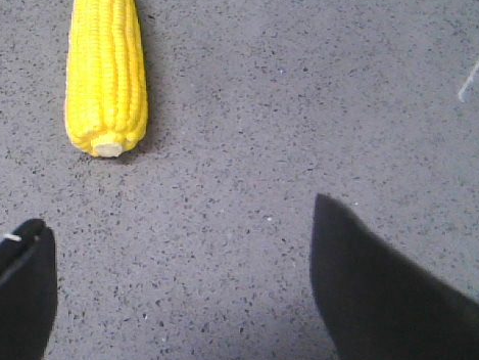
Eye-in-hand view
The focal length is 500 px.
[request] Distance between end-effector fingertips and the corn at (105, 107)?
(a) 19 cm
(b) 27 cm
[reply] a
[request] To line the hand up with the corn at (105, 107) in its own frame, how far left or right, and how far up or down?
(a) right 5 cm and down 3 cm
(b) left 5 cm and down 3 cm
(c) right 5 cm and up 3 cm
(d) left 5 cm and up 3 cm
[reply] b
